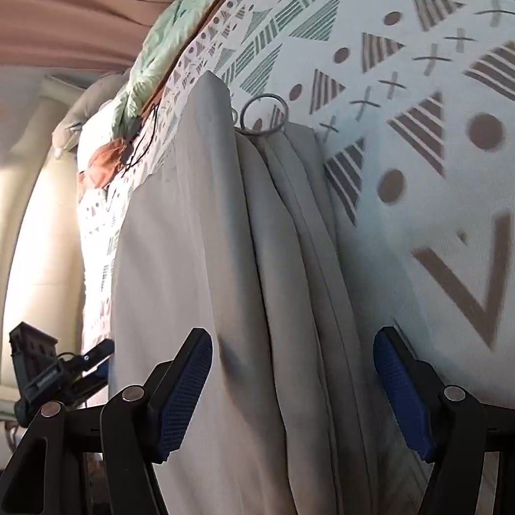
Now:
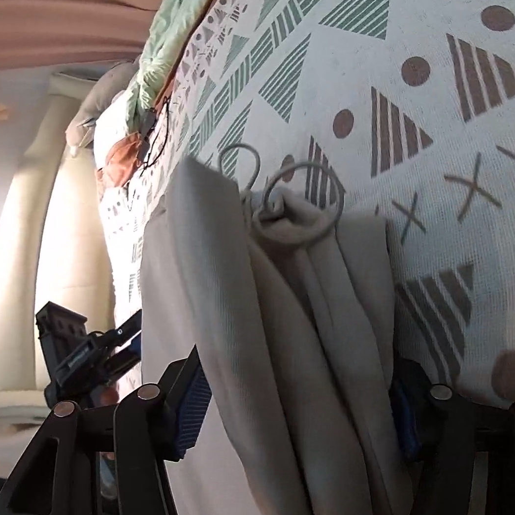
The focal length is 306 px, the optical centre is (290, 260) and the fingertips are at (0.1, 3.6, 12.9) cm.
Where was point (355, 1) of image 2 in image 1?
[314, 20]
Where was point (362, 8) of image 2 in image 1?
[318, 23]
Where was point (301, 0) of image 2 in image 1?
[279, 20]
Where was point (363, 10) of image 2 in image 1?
[318, 25]
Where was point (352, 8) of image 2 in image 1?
[311, 24]
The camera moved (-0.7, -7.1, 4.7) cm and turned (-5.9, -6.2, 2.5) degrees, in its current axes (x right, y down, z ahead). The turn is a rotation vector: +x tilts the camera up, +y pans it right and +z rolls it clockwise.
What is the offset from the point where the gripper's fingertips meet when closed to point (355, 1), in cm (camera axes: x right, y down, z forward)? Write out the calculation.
Same point in image 1: (314, 20)
Lens distortion: too large to triangulate
Depth ≈ 11.8 cm
Right of the camera ≈ 3.5 cm
Down from the camera ≈ -14.0 cm
Offset = (right, down, depth) - fingertips = (3.5, -14.0, 11.8) - (0.1, 3.6, 12.9) = (3.4, -17.6, -1.1) cm
Would the fingertips close on that exact spot? no
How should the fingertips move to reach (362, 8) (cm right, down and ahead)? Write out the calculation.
Same point in image 1: (318, 23)
Lens distortion: too large to triangulate
Depth ≈ 11.4 cm
Right of the camera ≈ 3.7 cm
Down from the camera ≈ -13.0 cm
Offset = (right, down, depth) - fingertips = (3.7, -13.0, 11.4) - (0.1, 3.6, 12.9) = (3.6, -16.6, -1.5) cm
Would the fingertips close on that exact spot? no
